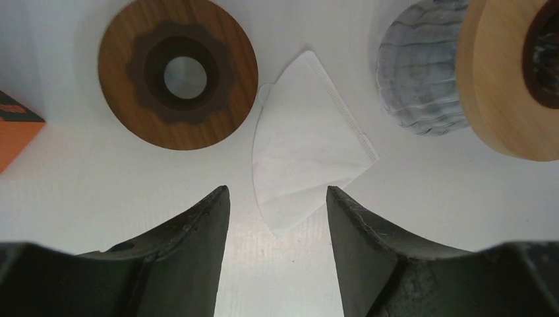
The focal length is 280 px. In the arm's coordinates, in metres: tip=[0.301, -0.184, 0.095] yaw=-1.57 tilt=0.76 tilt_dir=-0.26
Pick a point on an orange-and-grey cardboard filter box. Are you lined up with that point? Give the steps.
Orange-and-grey cardboard filter box: pixel (22, 123)
Where the gripper would land if lowered straight down: (253, 165)
Error right in the image ≈ -0.141 m
Error up in the image ≈ 0.036 m
Image right, in the arm's axes = (cos(yaw), sin(yaw)) = (cos(-1.57), sin(-1.57)) = (0.001, -1.000)
Image up, in the arm's axes = (-sin(yaw), cos(yaw)) = (1.000, 0.001)
Move = error right × image right + error up × image up = -0.141 × (0.001, -1.000) + 0.036 × (1.000, 0.001) = (0.036, 0.141) m
Target = tip + move = (0.301, -0.184) + (0.036, 0.141) = (0.337, -0.043) m
Length of the move = √(0.036² + 0.141²) = 0.146 m
Lined up (within 0.02 m)? 0.146 ≥ 0.02, so no
